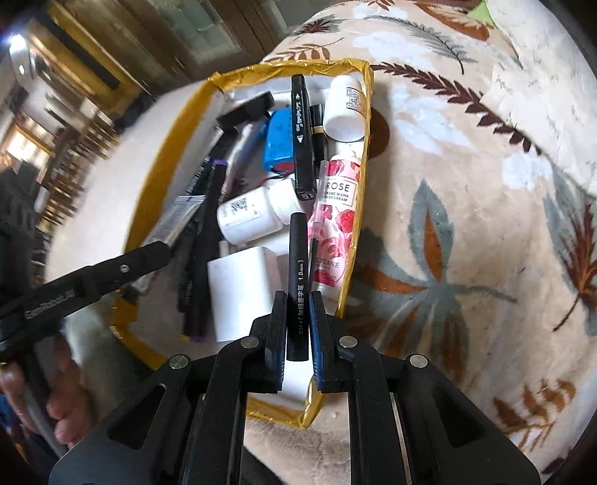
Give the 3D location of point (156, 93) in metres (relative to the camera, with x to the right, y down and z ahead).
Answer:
(-1.471, -1.585, 1.698)

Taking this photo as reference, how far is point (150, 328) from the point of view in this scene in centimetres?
17.5

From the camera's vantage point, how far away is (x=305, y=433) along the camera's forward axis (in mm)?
116

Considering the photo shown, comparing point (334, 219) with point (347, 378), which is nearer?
point (347, 378)

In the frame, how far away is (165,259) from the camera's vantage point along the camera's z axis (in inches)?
5.73

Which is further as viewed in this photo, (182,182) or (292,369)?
(182,182)

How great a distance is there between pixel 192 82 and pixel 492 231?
219.2cm

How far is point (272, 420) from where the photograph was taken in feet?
0.324

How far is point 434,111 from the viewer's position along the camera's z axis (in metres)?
0.157

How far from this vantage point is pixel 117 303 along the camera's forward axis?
15.0 centimetres

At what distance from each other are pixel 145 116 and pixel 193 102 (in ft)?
7.818

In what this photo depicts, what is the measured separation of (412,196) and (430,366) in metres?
0.121

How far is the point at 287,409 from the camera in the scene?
0.375 ft

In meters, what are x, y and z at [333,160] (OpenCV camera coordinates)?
(0.026, -0.058, 0.153)

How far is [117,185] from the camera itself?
1.445m

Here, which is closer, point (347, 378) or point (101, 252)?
point (347, 378)

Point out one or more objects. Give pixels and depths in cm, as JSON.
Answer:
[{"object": "leaf-patterned blanket", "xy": [466, 208], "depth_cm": 12.9}, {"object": "white block", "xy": [244, 295], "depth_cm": 13.5}, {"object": "black pen", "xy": [299, 276], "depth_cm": 12.1}, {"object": "rose hand cream tube", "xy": [336, 231], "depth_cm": 14.5}, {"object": "blue battery pack", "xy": [280, 141], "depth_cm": 17.6}]

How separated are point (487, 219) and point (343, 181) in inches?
4.31
